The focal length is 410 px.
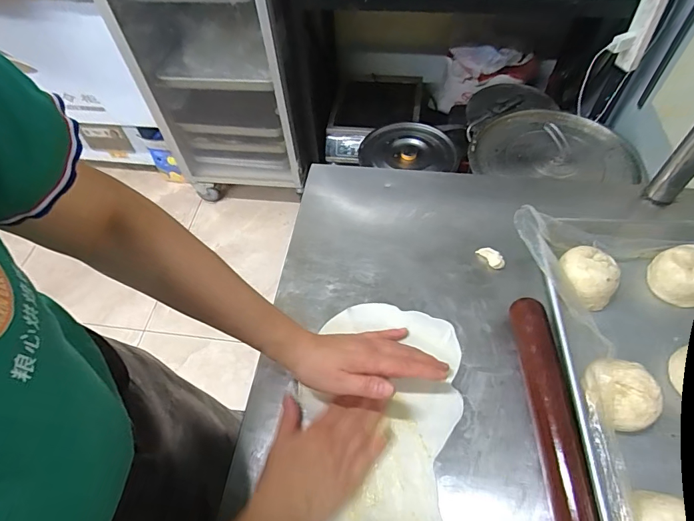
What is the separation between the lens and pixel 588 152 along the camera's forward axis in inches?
48.21

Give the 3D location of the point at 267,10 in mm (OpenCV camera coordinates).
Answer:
(-217, -682, 1125)

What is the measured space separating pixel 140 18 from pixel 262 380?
1.228 m

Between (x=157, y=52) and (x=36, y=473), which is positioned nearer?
(x=36, y=473)

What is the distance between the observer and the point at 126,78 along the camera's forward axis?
4.495 feet

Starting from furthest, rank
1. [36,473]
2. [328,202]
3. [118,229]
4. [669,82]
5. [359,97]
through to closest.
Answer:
[359,97], [669,82], [328,202], [118,229], [36,473]

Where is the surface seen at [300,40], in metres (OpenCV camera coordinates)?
(-0.146, -0.682, 1.283)

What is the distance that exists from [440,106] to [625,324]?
1455 mm

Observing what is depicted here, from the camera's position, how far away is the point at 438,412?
44.3cm

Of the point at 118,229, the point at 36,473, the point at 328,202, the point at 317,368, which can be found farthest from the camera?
the point at 328,202

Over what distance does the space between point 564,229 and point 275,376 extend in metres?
0.397

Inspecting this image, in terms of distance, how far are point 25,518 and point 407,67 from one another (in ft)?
6.278

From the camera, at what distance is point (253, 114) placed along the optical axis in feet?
4.674

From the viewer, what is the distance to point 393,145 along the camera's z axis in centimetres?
133.2

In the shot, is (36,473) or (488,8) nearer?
(36,473)

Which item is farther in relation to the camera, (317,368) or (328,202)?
(328,202)

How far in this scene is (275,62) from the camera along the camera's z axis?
1245 millimetres

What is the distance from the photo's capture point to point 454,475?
41.0cm

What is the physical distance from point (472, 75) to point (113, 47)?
1249mm

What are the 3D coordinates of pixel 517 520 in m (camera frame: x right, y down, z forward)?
(0.160, 0.243, 0.387)

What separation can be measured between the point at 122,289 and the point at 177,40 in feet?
2.665

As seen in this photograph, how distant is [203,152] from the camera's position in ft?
5.222

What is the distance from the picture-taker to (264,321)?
40.3cm
